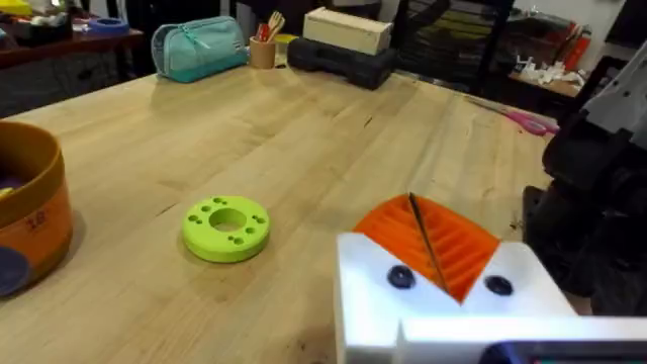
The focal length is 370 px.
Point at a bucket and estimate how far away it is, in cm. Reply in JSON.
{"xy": [36, 206], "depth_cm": 28.2}
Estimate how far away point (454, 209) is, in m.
0.490
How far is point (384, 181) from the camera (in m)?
0.522
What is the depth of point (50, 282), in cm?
31.4
